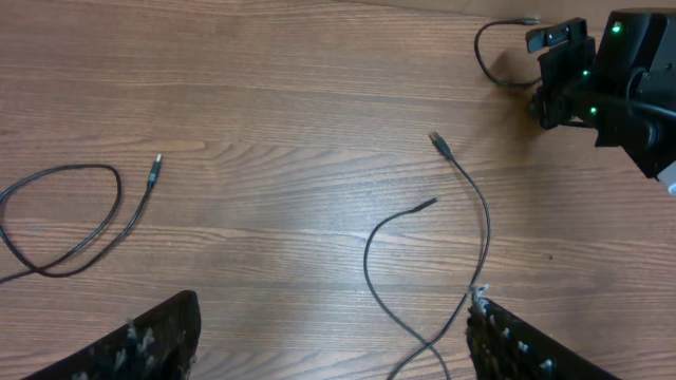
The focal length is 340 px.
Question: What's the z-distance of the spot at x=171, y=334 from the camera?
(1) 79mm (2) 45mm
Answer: (1) 79mm

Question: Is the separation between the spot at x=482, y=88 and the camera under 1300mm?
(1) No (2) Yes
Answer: (2) Yes

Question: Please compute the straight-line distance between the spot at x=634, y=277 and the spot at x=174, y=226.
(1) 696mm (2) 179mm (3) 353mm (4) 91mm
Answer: (1) 696mm

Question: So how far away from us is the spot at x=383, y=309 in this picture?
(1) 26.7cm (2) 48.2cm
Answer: (2) 48.2cm

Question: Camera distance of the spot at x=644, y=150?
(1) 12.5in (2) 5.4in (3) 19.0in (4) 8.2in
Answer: (1) 12.5in

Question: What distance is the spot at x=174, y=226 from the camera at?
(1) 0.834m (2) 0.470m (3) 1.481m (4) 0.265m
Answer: (2) 0.470m

